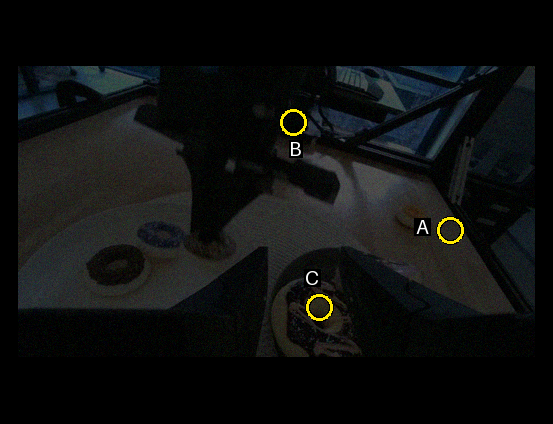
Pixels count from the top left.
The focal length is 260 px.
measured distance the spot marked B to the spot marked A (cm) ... 39.0
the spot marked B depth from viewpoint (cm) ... 60.7
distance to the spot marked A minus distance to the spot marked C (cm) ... 22.1
